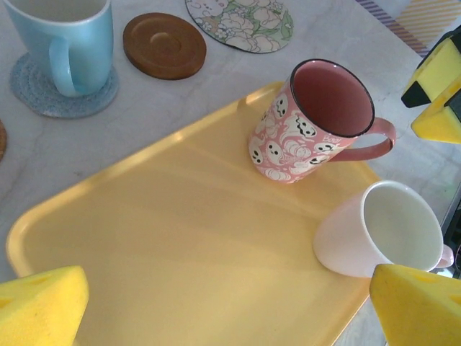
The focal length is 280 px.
<question>Treating the image as a 2D array with row 0 at the bottom, is the pale blue mug located at <66, 35> in a higher-numbered row than the pink mug located at <322, 109>?</question>
<answer>yes</answer>
<question>Cropping away the upper part of the picture bit by bit, which of the pale blue mug located at <66, 35> or the pink mug located at <322, 109> is the last to remain?</question>
<answer>the pink mug</answer>
<question>Is pulling the pink mug located at <322, 109> to the right in the photo a way to move it away from the pale blue mug located at <66, 35>?</question>
<answer>yes</answer>
<question>To slide the pale blue mug located at <66, 35> away from the centre of the photo, which side of it should you push on, right or left?</question>
<answer>right</answer>
<question>Which side edge of the frame is the pink mug located at <322, 109> farthest from: right or left?</question>
<answer>left</answer>
